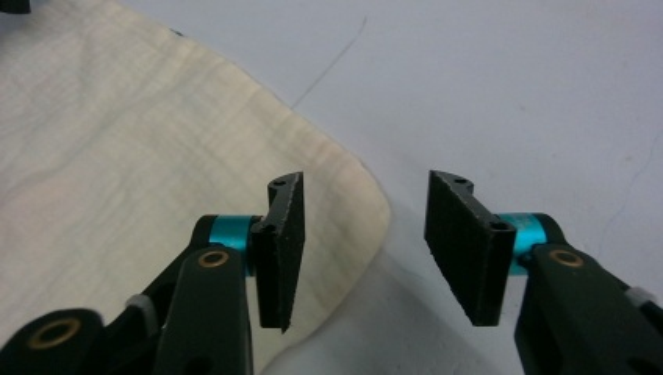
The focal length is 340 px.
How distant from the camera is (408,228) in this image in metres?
0.12

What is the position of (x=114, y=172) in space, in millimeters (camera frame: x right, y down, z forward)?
(-104, -7, 163)

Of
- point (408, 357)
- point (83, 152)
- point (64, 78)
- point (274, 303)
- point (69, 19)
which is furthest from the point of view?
point (69, 19)

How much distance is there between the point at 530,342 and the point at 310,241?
79 millimetres

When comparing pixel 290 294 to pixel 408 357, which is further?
pixel 408 357

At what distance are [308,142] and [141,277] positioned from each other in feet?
0.29

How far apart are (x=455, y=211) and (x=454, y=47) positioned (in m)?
0.11

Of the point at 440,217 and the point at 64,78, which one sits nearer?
the point at 440,217

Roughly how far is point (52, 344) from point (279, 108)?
0.13 meters

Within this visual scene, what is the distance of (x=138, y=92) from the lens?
0.18 metres

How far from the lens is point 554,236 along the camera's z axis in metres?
0.07

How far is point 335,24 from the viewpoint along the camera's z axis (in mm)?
179

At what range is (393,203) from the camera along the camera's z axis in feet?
0.42

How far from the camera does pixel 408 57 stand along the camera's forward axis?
159 mm

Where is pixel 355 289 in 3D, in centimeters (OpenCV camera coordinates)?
(0.9, 3.6, 11.8)

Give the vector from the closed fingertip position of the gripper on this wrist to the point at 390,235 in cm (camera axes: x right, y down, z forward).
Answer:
(1.3, 1.1, 1.2)

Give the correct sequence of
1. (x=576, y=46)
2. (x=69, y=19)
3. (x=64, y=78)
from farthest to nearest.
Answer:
1. (x=69, y=19)
2. (x=64, y=78)
3. (x=576, y=46)

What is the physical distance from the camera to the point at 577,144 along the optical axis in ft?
0.41

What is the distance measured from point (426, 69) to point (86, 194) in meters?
0.17

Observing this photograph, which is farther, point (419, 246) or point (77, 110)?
point (77, 110)

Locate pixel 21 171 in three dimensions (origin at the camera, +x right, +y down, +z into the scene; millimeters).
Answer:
(-161, -8, 176)

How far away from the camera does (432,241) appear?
0.358ft

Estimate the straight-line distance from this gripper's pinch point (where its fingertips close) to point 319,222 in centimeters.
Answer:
2.4

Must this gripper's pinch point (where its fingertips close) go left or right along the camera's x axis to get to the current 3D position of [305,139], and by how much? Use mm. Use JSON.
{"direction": "left", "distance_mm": 20}

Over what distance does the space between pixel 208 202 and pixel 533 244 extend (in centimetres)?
12.0

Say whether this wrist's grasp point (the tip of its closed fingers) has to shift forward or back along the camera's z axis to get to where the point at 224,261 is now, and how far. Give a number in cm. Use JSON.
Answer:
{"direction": "back", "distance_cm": 4.5}

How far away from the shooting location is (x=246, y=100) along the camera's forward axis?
6.56 inches
